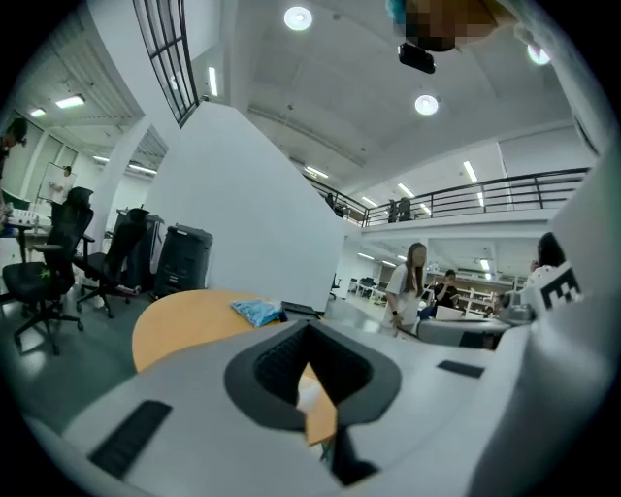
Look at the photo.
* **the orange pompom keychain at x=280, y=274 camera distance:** No orange pompom keychain in this image
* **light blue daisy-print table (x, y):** Not in view
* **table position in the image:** x=183, y=325
